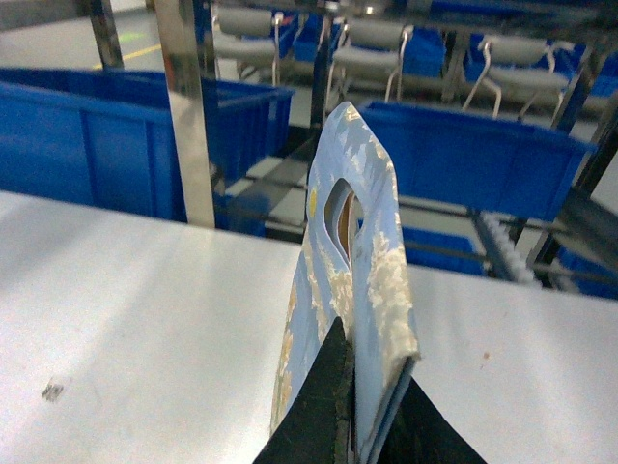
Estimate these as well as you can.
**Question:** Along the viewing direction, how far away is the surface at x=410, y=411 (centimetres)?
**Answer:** 6.9 centimetres, roughly.

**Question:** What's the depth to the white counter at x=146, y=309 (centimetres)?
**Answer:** The white counter at x=146, y=309 sits about 38.4 centimetres away.

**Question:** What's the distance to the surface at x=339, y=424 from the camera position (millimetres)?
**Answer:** Estimated at 66 millimetres.

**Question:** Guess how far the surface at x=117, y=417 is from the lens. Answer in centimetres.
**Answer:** 29.6 centimetres.

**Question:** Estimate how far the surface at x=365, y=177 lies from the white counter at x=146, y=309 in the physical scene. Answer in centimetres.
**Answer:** I'd say 34.8 centimetres.

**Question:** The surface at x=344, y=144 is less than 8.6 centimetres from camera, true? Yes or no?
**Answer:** No

